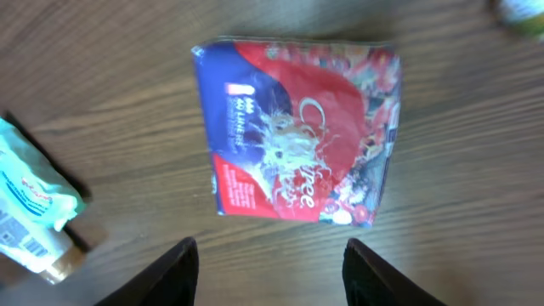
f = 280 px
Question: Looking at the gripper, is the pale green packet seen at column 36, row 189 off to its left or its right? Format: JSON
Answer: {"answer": "left"}

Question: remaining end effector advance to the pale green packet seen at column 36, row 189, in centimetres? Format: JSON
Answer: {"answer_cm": 17.0}

